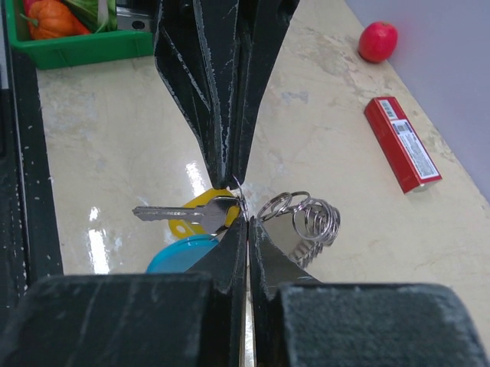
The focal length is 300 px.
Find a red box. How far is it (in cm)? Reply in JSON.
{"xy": [402, 143], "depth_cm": 52.4}
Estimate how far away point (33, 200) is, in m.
0.43
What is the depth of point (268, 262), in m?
0.09
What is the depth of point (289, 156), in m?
0.52
